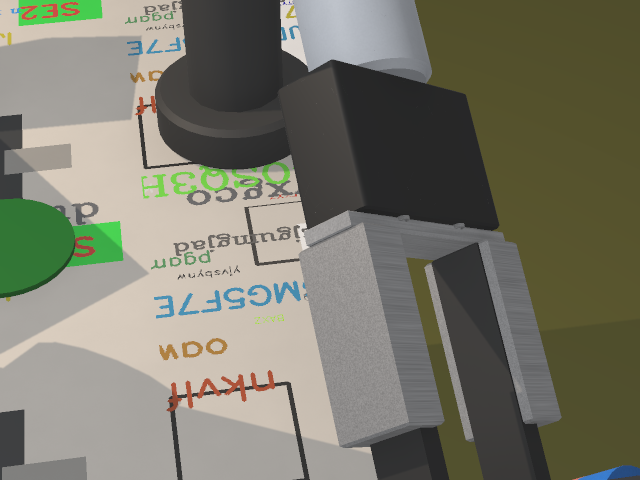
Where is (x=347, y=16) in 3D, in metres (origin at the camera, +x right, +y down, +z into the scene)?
(0.010, -0.084, 0.538)

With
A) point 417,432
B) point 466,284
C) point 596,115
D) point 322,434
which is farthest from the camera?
point 596,115

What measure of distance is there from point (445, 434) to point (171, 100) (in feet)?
2.46

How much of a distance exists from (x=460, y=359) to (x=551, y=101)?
1.61m

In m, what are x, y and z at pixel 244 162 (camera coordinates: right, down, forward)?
(-0.053, -0.054, 0.992)

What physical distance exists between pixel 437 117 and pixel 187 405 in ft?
1.12

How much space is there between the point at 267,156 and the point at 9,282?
0.20m

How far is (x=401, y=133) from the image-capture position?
53.0cm

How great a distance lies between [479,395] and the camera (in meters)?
0.54

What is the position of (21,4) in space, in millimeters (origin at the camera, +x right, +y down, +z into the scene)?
(-244, -193, 1164)

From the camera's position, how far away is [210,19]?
0.94 meters

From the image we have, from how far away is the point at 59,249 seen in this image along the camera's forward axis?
3.063 feet

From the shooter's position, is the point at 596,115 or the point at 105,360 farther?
the point at 596,115

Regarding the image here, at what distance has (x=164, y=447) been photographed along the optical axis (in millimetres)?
812

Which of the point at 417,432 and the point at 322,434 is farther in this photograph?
the point at 322,434

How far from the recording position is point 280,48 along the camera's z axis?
991 millimetres

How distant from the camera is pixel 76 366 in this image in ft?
2.82

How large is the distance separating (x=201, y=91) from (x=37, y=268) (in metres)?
0.17

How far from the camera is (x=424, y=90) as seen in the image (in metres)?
0.55

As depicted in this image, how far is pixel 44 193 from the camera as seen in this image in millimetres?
983

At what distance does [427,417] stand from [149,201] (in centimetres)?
52.7

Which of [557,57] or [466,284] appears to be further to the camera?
[557,57]

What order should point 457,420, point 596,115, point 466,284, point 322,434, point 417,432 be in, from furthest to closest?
point 596,115 > point 457,420 > point 322,434 > point 466,284 > point 417,432
